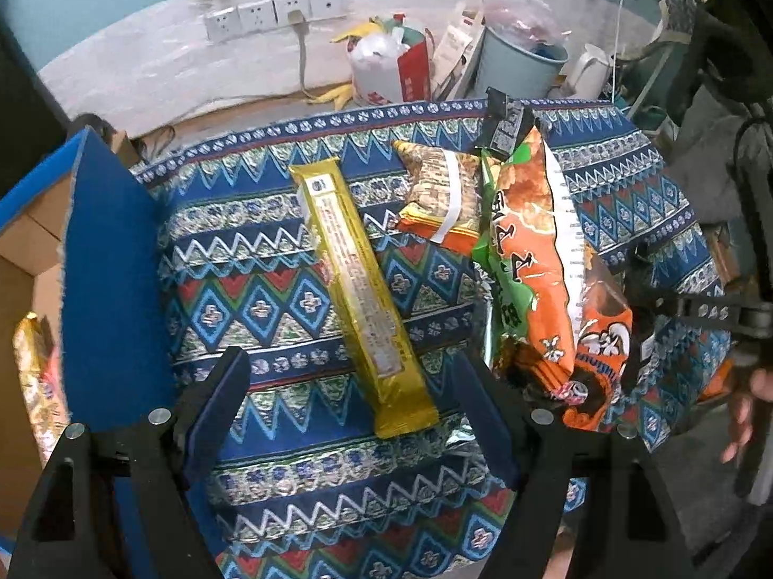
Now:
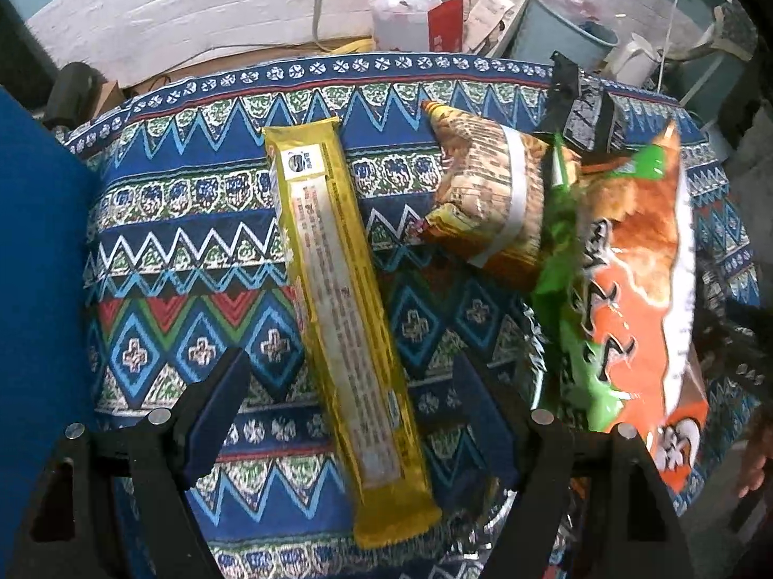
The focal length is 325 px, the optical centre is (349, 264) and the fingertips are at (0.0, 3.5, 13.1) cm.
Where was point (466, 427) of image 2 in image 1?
[445, 350]
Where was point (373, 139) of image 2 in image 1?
[362, 169]
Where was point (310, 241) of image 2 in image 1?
[330, 230]
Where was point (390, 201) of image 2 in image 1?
[376, 208]
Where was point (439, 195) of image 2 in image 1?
[406, 199]
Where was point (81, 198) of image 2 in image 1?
[150, 218]
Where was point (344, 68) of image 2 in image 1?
[338, 122]
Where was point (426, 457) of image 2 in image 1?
[421, 372]
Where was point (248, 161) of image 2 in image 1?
[280, 189]
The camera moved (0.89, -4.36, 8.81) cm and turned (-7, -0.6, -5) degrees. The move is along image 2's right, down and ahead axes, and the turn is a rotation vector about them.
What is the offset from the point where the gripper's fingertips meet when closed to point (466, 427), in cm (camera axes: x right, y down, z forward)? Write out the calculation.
In image 1: (445, 350)
Lens distortion: too large to triangulate
Depth by eye ≈ 14.7 cm
Right of the camera ≈ 6.1 cm
Down from the camera ≈ 8.6 cm
From the fingertips = (right, down, depth) − fingertips = (6.1, 8.6, 14.7) − (0.0, 3.5, 13.1) = (6.1, 5.1, 1.6) cm
If I closed now, would that point be between the fingertips? no
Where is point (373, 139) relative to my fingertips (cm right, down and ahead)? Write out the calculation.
In image 1: (362, 169)
Lens distortion: too large to triangulate
Depth by eye ≈ 18.3 cm
Right of the camera ≈ 1.5 cm
Down from the camera ≈ -7.4 cm
From the fingertips = (right, down, depth) − fingertips = (1.5, -7.4, 18.3) − (0.0, 3.5, 13.1) = (1.5, -10.9, 5.2) cm
If I closed now, would that point be between the fingertips? no
